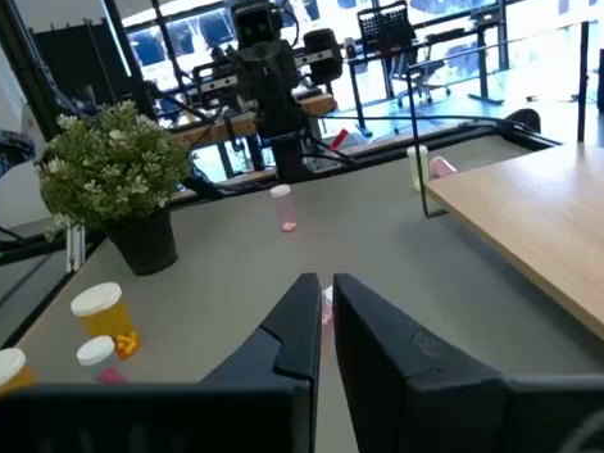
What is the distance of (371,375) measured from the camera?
2.83 inches

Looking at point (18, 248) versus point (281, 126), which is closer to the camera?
point (281, 126)

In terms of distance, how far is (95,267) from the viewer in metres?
0.721

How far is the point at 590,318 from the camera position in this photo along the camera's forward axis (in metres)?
0.289

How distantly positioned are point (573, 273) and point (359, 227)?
0.315 meters

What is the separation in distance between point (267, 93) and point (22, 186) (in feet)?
9.488

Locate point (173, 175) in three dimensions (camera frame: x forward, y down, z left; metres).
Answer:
(0.593, -0.073, 0.183)

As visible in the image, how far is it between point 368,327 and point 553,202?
17.56 inches

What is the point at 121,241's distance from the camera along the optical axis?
0.605 m

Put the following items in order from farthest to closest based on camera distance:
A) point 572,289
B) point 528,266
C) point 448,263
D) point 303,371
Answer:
point 448,263, point 528,266, point 572,289, point 303,371

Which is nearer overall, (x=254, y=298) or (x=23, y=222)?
(x=254, y=298)

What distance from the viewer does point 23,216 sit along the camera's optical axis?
9.635 ft

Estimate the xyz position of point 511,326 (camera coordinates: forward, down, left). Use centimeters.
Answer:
(39.1, 9.3, -19.3)

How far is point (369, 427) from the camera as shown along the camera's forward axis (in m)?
0.075

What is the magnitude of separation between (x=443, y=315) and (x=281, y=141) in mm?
475

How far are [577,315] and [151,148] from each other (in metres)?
0.519

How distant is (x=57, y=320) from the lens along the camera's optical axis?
591 mm

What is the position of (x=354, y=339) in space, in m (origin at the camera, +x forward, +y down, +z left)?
(0.082, 0.022, -0.010)

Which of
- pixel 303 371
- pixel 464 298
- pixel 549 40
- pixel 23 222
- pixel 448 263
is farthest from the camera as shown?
pixel 549 40

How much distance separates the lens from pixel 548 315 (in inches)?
15.50

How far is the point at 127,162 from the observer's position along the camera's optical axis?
56.1 centimetres

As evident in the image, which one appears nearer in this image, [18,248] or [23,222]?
[18,248]

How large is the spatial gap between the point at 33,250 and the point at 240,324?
568mm
